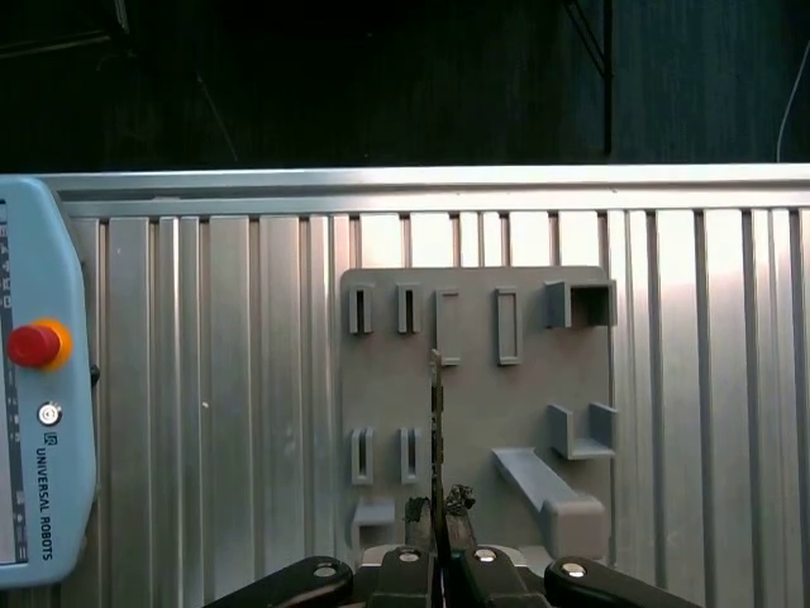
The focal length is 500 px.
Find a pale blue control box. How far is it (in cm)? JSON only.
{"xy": [51, 253], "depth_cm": 35.2}
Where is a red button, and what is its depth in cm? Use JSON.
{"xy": [33, 343], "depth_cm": 33.4}
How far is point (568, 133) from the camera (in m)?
1.236
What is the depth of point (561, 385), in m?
0.390
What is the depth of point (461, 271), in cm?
38.8
